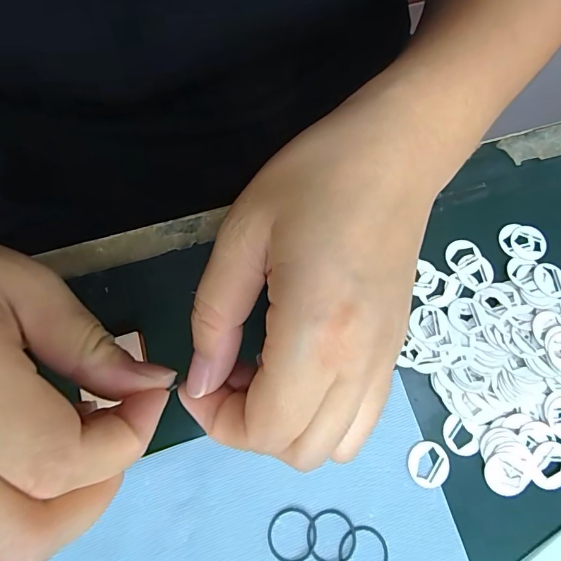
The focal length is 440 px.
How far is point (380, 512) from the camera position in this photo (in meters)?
0.201

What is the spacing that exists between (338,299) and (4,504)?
9.9cm

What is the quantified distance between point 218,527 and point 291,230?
0.142 metres

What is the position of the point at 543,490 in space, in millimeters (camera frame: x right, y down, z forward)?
(116, 91, 196)

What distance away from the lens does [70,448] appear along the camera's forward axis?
0.422 ft

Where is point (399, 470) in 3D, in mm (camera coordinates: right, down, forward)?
(53, 83, 203)

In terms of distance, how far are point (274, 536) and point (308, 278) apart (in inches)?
5.22

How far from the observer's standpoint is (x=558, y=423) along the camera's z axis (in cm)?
19.9

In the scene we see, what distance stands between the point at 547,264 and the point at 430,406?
9.3 centimetres

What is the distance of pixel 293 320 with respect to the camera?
0.129 meters

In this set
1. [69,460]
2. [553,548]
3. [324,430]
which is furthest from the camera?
[553,548]

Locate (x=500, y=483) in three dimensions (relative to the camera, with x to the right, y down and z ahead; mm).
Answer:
(97, 88, 198)

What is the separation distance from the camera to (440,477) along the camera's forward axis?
7.91 inches

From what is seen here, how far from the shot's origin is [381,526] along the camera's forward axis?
20.0 centimetres

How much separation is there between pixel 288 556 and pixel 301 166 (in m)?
0.164

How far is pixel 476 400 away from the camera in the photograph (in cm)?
19.9

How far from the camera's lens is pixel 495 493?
7.82 inches

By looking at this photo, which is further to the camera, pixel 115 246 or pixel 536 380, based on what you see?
pixel 115 246

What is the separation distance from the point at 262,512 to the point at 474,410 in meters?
0.103

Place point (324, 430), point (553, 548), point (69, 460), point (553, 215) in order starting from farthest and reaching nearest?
1. point (553, 215)
2. point (553, 548)
3. point (324, 430)
4. point (69, 460)

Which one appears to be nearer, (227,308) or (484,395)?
(227,308)

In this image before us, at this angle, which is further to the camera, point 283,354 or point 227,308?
point 227,308

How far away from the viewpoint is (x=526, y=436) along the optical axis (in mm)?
198
